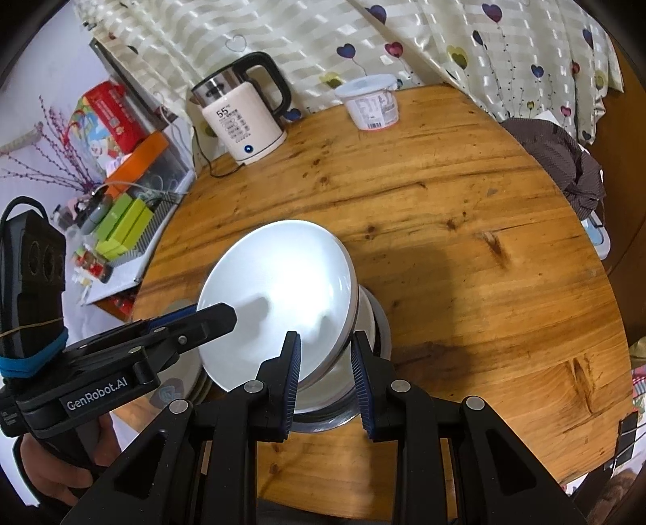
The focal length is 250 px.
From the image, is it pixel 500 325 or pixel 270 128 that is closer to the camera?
pixel 500 325

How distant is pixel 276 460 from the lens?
176 mm

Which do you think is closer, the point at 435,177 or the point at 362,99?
the point at 435,177

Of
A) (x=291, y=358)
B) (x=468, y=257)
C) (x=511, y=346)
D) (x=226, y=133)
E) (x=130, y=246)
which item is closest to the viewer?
(x=291, y=358)

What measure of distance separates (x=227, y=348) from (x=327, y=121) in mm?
536

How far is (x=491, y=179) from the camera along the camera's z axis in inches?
9.40

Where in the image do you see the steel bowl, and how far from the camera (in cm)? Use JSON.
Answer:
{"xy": [335, 420], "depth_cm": 14.4}

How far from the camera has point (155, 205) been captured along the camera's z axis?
2.028 feet

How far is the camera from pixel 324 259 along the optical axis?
154 mm

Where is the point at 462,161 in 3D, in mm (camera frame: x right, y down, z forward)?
(190, -152, 273)

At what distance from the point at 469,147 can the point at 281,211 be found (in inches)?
11.91

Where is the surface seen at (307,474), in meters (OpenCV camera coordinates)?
(-0.013, 0.170, 0.160)

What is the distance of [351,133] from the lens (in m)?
0.42

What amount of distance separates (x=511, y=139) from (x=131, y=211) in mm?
887

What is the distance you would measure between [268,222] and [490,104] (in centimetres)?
68.9

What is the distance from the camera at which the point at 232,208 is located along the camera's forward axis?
0.43 metres

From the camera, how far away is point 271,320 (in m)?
0.17

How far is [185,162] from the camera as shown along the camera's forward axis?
0.75 m
